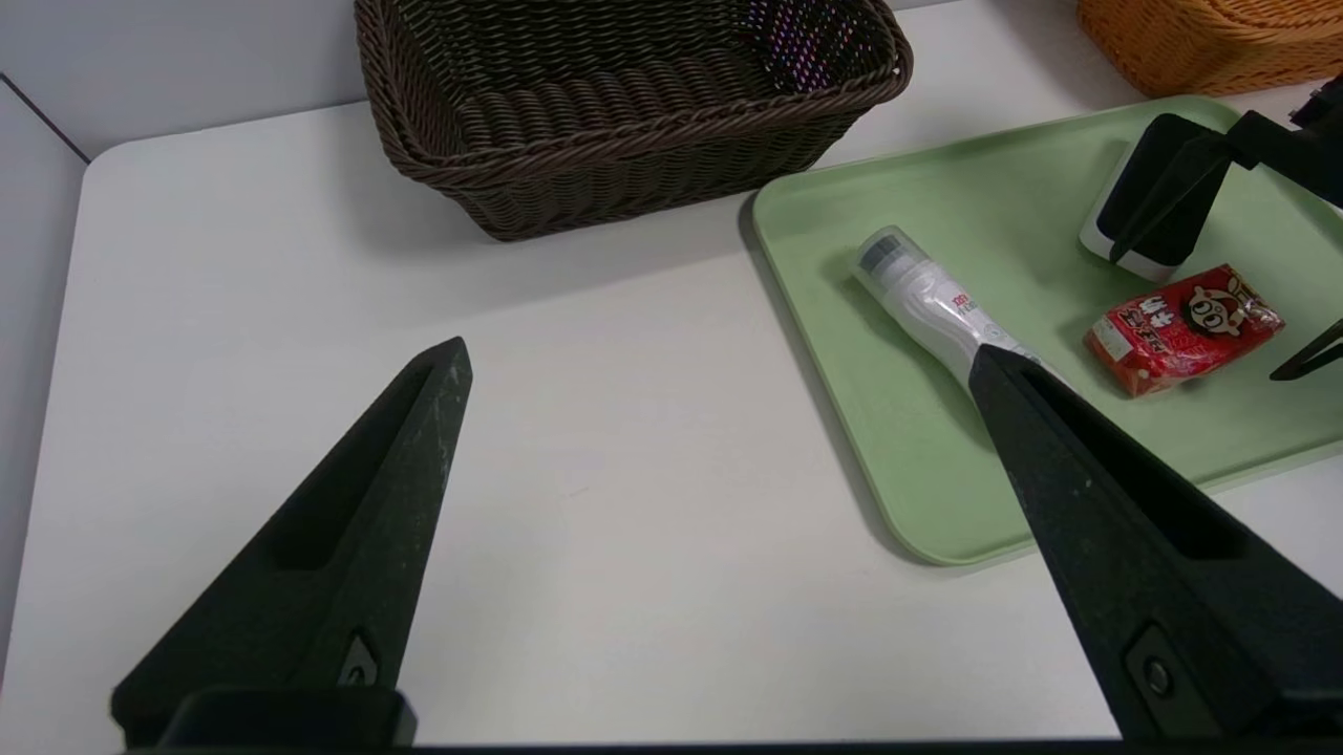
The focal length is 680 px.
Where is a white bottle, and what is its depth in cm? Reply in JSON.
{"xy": [920, 295], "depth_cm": 37.9}
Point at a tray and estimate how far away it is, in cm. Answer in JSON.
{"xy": [990, 195], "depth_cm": 46.2}
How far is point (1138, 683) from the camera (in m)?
0.08
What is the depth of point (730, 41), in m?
0.52
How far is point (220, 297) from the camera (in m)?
0.42
